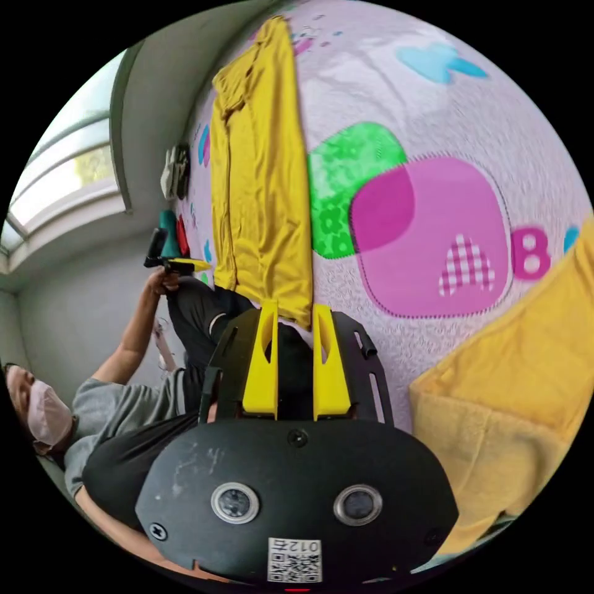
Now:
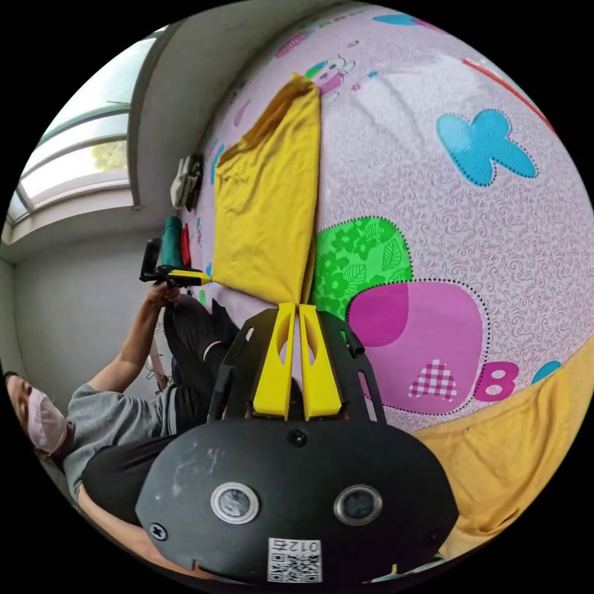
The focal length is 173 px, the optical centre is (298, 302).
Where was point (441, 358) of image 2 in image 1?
[464, 232]
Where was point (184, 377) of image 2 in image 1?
[191, 358]
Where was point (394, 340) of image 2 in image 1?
[407, 227]
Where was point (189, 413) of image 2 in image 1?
[199, 392]
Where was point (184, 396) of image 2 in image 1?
[192, 376]
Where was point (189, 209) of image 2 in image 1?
[181, 198]
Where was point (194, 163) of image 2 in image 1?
[181, 152]
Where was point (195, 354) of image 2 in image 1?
[200, 330]
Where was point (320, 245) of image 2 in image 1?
[311, 164]
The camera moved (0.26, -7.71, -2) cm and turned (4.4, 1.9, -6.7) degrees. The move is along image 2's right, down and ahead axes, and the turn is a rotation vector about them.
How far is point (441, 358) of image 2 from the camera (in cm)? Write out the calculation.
In image 1: (464, 232)
Lens distortion: too large to triangulate
Estimated depth ≈ 11.4 cm
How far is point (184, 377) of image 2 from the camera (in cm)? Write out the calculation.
In image 1: (191, 358)
Lens distortion: too large to triangulate
Estimated depth ≈ 47.7 cm
